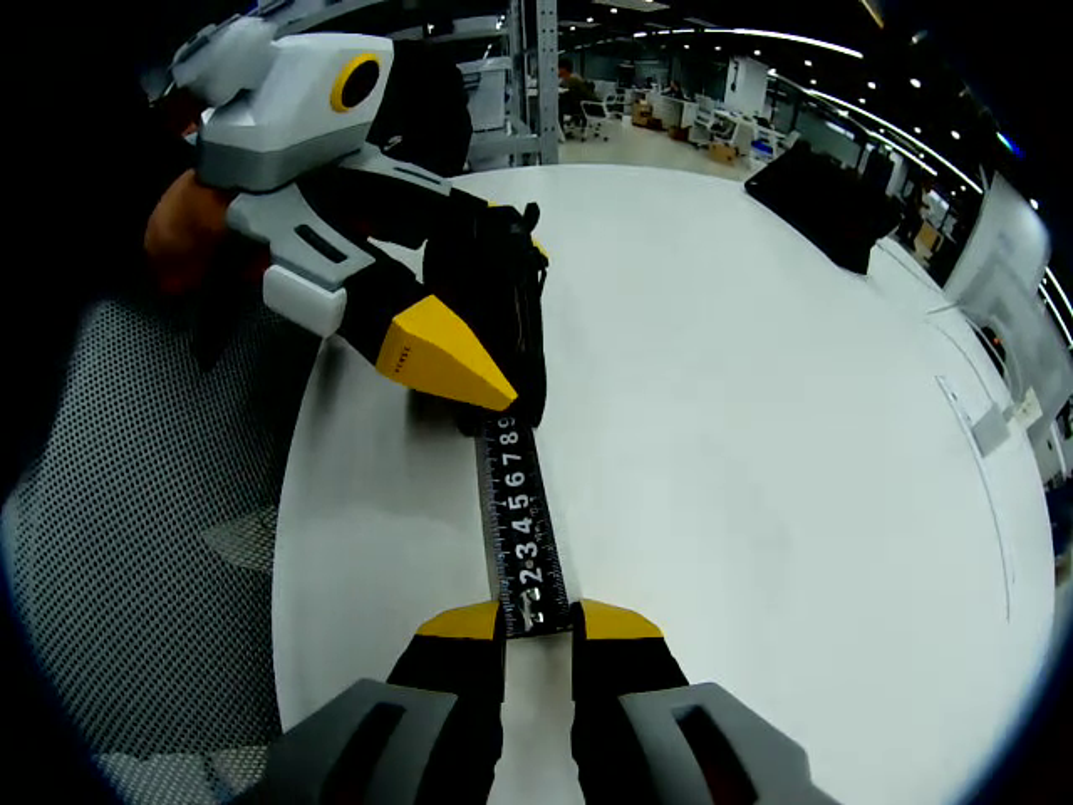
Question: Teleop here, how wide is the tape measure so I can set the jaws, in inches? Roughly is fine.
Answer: ~1 inch

